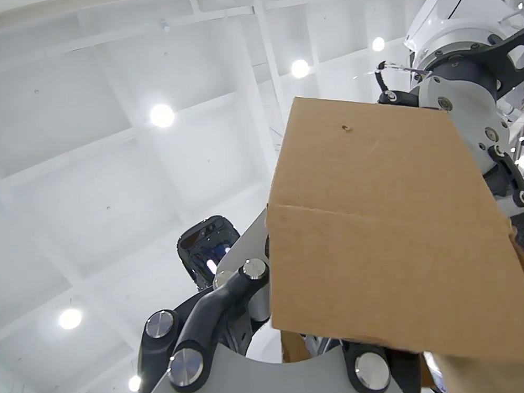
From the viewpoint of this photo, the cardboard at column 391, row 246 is 7 centimeters away.
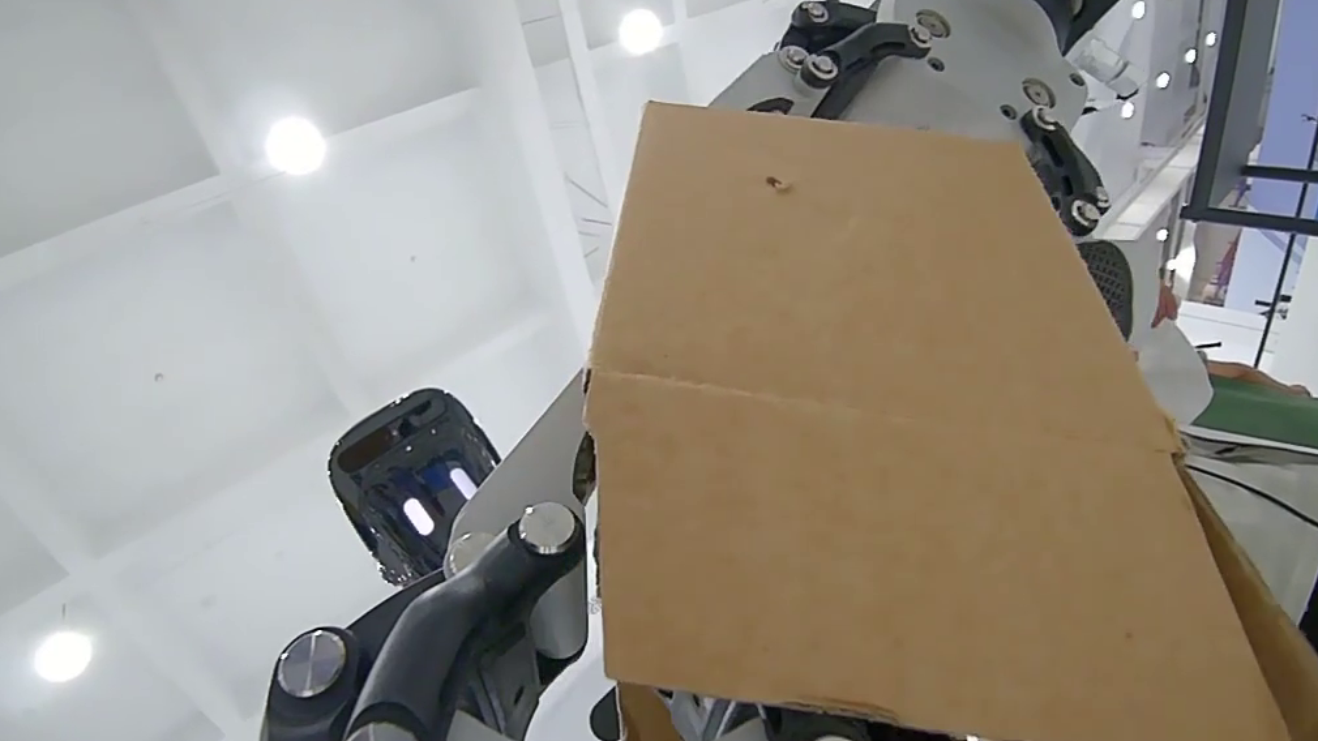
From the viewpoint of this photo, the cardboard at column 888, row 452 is 7 centimeters away.
